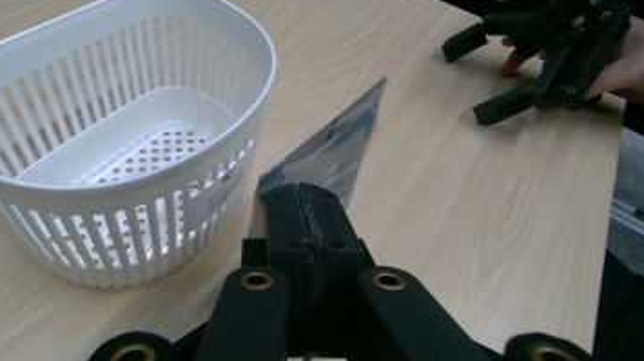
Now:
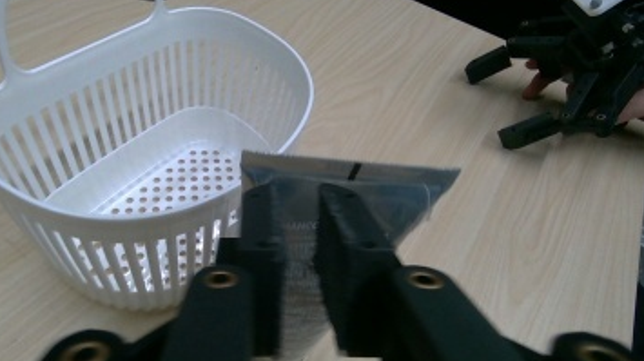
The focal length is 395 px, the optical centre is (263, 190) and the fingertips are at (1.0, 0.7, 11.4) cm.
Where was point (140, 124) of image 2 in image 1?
[110, 104]
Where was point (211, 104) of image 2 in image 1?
[182, 84]
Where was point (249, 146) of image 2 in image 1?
[222, 125]
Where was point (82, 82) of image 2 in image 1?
[44, 59]
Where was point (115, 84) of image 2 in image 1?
[80, 62]
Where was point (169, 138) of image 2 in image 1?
[142, 119]
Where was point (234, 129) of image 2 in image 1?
[207, 109]
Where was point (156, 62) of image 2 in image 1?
[123, 40]
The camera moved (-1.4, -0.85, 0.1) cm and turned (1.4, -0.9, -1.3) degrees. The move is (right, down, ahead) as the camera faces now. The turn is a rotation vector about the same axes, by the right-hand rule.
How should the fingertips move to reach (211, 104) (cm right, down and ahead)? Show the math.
Same point in image 1: (182, 84)
Lens distortion: small
Without the rotation = (182, 84) rotated by (-1.4, 0.9, 1.3) degrees = (191, 93)
Disparity in x = 191 − 211 = -20 px
Pixels from centre = 191 − 263 = -72 px
Depth = (focal length × move right − pixels from centre × move ahead) / disparity = (395 × (-1.4) − (-72) × 0.1) / (-20) = (-553 − (-7.2)) / (-20) = -545.8 / (-20) = 27.3 cm
Right of the camera = (x − centre x) × depth / focal length = (211 − 263) × 27.3 / 395 = -3.6 cm
Down from the camera = (y − centre y) × depth / focal length = (104 − 190) × 27.3 / 395 = -5.9 cm
Offset = (right, down, depth) − fingertips = (-3.6, -5.9, 27.3) − (1.0, 0.7, 11.4) = (-4.6, -6.6, 15.9) cm
Between the fingers? no
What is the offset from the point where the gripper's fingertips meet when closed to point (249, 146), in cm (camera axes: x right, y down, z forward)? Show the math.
Same point in image 1: (222, 125)
Lens distortion: small
Without the rotation = (222, 125) rotated by (-1.4, 0.9, 1.3) degrees = (230, 134)
Disparity in x = 230 − 249 = -19 px
Pixels from centre = 230 − 263 = -33 px
Depth = (focal length × move right − pixels from centre × move ahead) / disparity = (395 × (-1.4) − (-33) × 0.1) / (-19) = (-553 − (-3.3)) / (-19) = -549.7 / (-19) = 28.9 cm
Right of the camera = (x − centre x) × depth / focal length = (249 − 263) × 28.9 / 395 = -1.0 cm
Down from the camera = (y − centre y) × depth / focal length = (146 − 190) × 28.9 / 395 = -3.2 cm
Offset = (right, down, depth) − fingertips = (-1.0, -3.2, 28.9) − (1.0, 0.7, 11.4) = (-2.0, -3.9, 17.5) cm
Between the fingers? no
